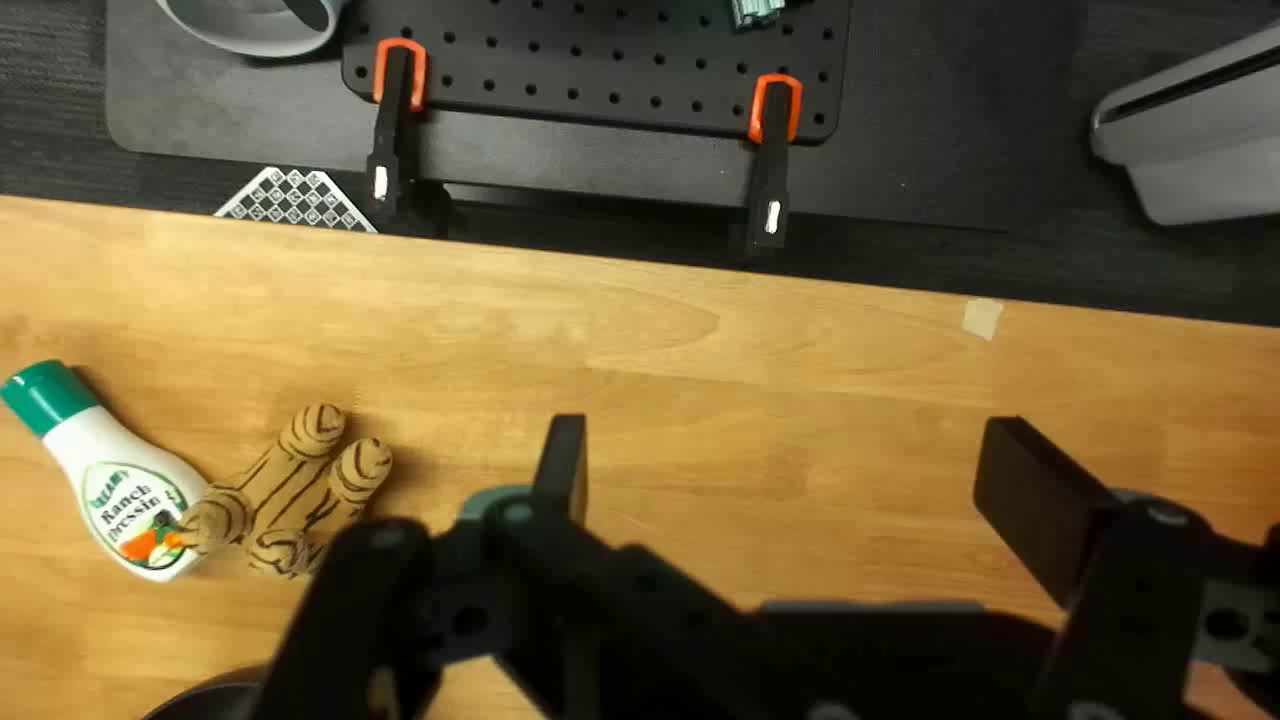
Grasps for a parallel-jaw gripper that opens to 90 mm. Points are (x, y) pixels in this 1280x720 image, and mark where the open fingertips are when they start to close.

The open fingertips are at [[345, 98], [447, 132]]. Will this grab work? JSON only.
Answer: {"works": true}

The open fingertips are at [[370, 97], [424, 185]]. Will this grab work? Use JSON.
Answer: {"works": false, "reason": "finger_hits_object"}

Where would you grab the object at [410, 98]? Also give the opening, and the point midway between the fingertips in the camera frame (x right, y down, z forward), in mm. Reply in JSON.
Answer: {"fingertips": [[365, 131], [426, 138]], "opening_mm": 37, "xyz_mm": [-150, -139, 446]}

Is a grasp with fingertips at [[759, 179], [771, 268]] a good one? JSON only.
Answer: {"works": false, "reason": "finger_hits_object"}

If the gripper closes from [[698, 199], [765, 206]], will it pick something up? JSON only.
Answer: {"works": false, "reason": "finger_hits_object"}

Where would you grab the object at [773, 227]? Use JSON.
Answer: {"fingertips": [[737, 159], [800, 167]]}

